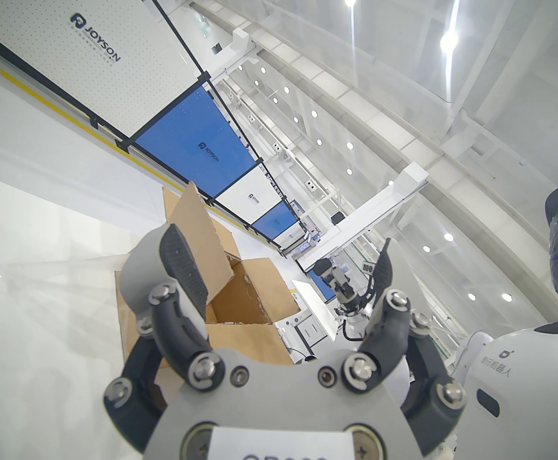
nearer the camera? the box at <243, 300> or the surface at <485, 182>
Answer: the box at <243, 300>
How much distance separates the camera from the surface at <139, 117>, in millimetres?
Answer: approx. 2033mm
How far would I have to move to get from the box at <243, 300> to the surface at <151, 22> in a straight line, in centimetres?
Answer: approx. 229.4cm
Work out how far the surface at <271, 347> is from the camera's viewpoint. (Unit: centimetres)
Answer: approx. 48.1cm
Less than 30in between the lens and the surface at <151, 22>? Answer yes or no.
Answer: no
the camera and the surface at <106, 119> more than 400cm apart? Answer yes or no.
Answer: no
